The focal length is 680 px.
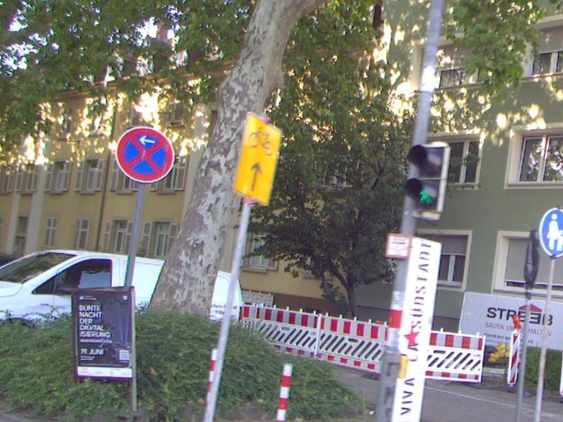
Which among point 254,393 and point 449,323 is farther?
point 449,323

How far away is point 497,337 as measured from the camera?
16671 mm

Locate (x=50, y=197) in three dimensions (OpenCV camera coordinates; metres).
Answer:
(-12.01, -0.49, 40.44)

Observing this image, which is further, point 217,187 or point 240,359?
point 217,187

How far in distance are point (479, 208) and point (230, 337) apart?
11.6 meters

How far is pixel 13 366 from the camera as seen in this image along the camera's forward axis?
8217mm

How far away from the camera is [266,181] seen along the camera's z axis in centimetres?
586

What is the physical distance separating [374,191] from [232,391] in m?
12.0

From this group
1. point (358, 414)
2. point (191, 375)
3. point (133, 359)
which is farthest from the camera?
point (358, 414)

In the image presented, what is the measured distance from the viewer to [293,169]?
18.5 meters

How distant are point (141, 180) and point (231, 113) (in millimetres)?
2799

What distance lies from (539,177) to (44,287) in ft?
41.8

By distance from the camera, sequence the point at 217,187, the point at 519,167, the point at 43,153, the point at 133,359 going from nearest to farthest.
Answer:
the point at 133,359 < the point at 217,187 < the point at 519,167 < the point at 43,153

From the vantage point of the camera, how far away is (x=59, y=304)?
11.2 m

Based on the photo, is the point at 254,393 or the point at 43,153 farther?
the point at 43,153

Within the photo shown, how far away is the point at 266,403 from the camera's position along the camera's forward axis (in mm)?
8486

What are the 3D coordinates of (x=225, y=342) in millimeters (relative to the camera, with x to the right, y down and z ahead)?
(-712, 1639, 9068)

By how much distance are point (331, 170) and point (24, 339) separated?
548 inches

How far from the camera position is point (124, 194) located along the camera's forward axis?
34.7 meters

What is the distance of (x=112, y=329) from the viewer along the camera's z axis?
7419 mm

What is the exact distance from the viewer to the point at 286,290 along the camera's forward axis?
2523 centimetres

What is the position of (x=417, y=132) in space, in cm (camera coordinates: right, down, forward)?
(118, -67, 597)

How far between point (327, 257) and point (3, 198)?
103 feet
